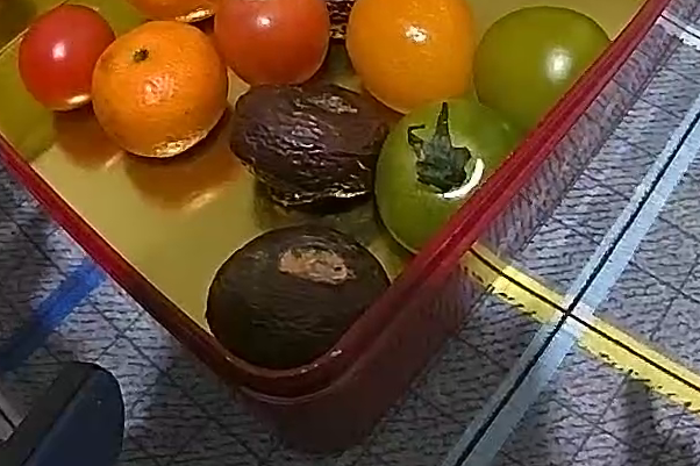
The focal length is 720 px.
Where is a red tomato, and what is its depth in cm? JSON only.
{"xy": [275, 19], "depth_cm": 18.0}
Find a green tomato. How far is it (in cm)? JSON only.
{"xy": [442, 150], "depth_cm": 15.0}
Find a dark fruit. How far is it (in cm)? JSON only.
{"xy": [287, 296], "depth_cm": 14.2}
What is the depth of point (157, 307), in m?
0.117
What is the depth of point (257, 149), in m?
0.165
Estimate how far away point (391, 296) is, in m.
0.118
